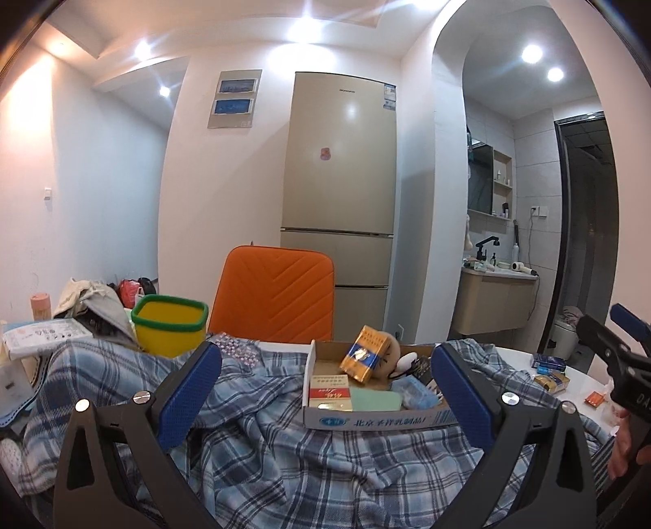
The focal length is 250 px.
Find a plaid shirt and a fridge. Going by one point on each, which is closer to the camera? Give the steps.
Plaid shirt: pixel (249, 460), depth ≈ 20.4 cm
Fridge: pixel (340, 162), depth ≈ 104.6 cm
Depths: 20.4 < 104.6
Answer: plaid shirt
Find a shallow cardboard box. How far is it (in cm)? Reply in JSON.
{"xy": [326, 355], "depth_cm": 43.8}
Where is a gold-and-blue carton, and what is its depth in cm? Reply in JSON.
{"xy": [369, 348], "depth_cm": 38.9}
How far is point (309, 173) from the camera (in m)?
1.039
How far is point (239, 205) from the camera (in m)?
1.502
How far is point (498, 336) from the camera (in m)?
1.873
